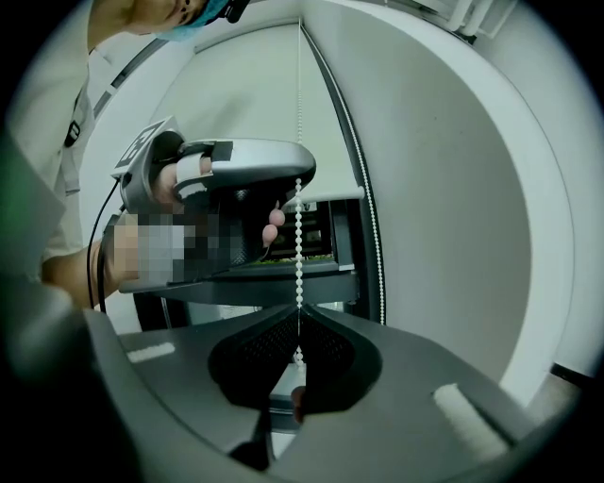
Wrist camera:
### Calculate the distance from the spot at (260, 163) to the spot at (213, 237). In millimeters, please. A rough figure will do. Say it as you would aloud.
Seventy-five millimetres

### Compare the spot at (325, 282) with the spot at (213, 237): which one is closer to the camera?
The spot at (213, 237)

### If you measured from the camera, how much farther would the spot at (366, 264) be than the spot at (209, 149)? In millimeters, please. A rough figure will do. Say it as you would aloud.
One hundred sixty-five millimetres

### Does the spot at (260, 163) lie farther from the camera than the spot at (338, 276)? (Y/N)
N

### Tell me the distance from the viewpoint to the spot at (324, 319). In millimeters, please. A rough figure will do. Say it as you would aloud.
Eighty-one millimetres

